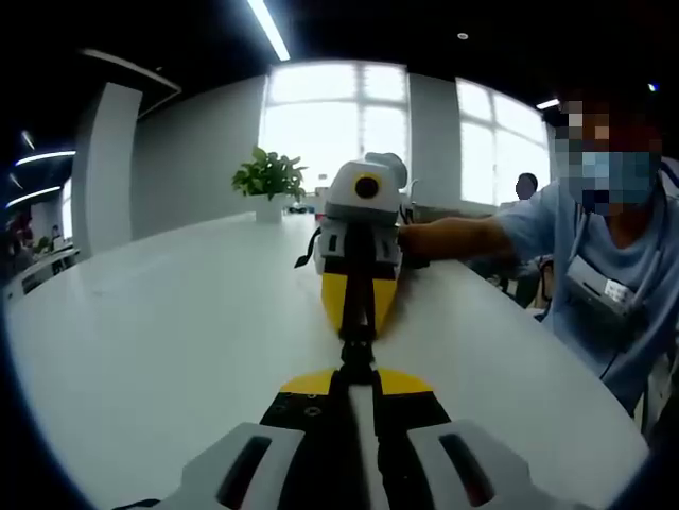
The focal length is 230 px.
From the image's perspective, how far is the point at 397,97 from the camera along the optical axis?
209.4 cm

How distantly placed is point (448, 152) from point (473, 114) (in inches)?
29.34

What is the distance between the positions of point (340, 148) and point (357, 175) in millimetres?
2445

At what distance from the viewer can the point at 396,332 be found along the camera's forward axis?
0.590 feet

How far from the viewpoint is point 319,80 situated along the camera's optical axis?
79.98 inches

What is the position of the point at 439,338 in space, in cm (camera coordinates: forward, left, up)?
(16.8, -7.4, -5.9)

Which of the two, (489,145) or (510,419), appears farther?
(489,145)

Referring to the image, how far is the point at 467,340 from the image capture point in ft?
0.529

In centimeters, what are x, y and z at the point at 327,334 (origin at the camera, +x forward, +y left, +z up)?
(17.6, 1.8, -5.5)

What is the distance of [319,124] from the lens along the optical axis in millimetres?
2221

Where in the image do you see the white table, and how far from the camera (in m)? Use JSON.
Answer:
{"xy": [159, 320], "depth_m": 0.166}

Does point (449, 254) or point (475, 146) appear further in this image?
point (475, 146)

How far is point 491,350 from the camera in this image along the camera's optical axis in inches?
5.70

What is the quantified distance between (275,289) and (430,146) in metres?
2.624

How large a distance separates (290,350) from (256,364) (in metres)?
0.029

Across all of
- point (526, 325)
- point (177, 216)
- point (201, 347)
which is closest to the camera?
point (201, 347)

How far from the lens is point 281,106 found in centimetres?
213.7

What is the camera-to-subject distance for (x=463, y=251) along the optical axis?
14.16 inches
